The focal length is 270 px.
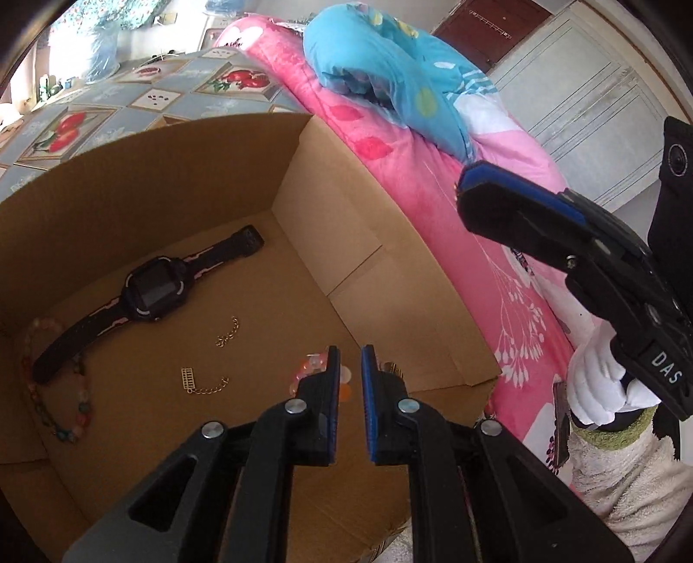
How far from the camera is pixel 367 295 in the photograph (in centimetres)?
20.1

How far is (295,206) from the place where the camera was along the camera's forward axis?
216 mm

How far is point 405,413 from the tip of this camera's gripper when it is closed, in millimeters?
59

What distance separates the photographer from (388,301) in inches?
7.39

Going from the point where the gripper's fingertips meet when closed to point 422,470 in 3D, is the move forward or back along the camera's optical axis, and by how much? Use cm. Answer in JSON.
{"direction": "back", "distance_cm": 7.8}

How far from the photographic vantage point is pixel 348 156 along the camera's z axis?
15.7 cm

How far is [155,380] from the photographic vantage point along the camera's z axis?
143 millimetres

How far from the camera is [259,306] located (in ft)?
0.673

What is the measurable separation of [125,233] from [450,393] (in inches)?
9.85

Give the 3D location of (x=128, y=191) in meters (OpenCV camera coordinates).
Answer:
(-0.131, -0.060, 0.111)

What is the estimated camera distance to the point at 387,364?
0.207 meters

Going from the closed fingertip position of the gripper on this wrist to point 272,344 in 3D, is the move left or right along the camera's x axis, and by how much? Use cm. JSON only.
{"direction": "left", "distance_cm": 5.7}

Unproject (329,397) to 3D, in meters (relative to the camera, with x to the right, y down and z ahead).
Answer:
(-0.006, 0.036, 0.086)

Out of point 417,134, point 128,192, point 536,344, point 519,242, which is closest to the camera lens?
point 519,242

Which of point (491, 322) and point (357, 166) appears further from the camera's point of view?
point (491, 322)

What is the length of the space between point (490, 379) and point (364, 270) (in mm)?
116

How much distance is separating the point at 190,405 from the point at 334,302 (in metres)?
0.146

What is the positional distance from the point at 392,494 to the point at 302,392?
79mm

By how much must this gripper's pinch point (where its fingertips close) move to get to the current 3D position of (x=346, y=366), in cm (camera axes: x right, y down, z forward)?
(0.0, 2.8, 8.9)

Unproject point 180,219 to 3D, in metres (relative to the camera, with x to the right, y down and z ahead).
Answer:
(-0.125, -0.055, 0.167)

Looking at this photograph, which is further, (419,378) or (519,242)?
(419,378)

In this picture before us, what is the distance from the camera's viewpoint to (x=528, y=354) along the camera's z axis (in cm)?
32.5

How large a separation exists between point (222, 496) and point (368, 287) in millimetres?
165

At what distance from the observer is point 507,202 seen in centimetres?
6.1

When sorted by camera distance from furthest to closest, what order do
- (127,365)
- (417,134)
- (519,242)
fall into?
(417,134)
(127,365)
(519,242)

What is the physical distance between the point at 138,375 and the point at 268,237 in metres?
0.162

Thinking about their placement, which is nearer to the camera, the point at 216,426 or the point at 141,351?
the point at 216,426
